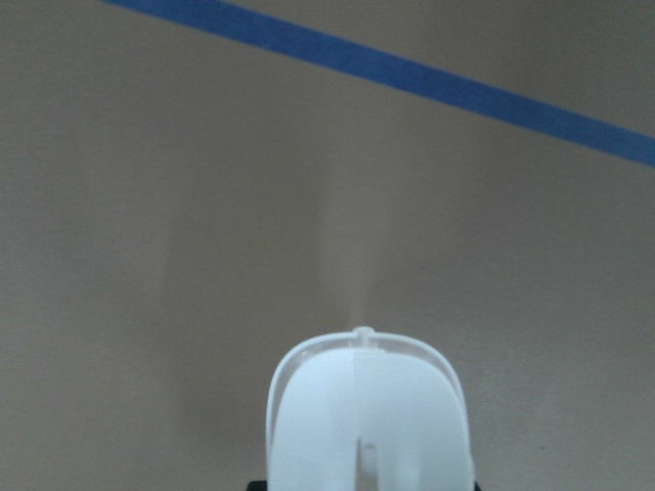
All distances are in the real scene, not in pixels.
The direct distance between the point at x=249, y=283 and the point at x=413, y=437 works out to 3 inches.
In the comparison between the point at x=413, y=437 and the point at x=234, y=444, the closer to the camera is the point at x=413, y=437.
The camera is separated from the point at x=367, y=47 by 6 inches.
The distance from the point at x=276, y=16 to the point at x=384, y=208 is 3 inches.
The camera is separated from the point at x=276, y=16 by 6 inches.
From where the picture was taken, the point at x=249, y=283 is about 7 inches away.
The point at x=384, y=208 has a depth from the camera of 7 inches.
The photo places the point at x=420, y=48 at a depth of 6 inches.
